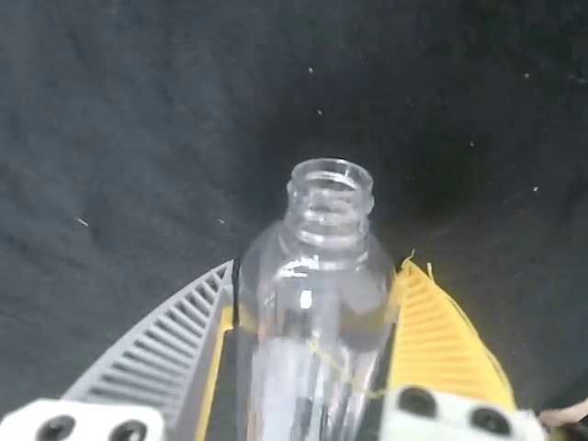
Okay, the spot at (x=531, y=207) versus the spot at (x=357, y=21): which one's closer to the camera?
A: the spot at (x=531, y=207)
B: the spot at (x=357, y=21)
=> B
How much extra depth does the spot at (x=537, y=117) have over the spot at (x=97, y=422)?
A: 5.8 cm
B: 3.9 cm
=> A
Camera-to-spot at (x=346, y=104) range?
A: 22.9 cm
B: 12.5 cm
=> B
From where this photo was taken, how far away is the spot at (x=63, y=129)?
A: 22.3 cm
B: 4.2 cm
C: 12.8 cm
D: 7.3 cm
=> C
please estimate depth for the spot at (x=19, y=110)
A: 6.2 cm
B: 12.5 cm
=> B
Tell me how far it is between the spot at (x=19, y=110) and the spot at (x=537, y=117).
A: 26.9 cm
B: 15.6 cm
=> B
